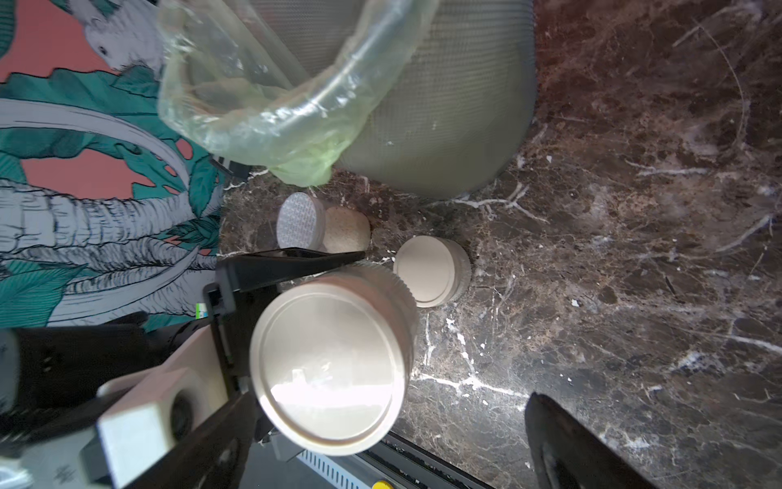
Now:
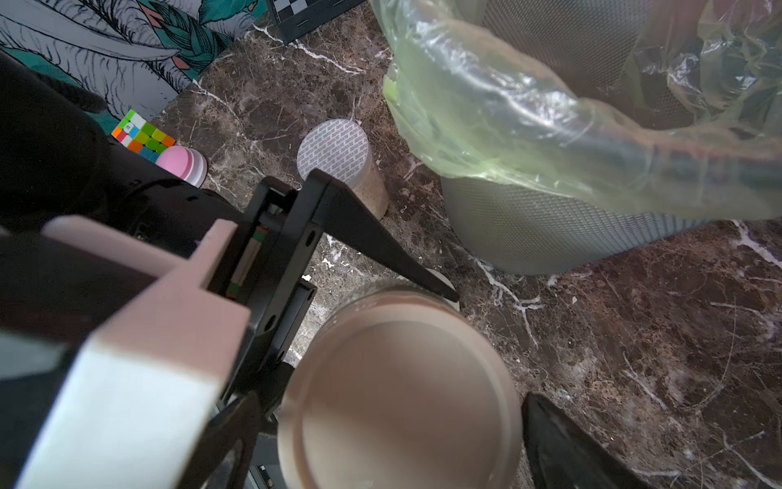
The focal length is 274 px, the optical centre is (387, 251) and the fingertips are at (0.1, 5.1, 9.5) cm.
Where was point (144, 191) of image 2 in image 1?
[174, 340]
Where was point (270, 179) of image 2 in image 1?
[205, 287]
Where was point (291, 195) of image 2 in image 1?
[218, 286]
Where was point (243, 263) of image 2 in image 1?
[224, 341]
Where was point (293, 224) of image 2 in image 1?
[228, 302]
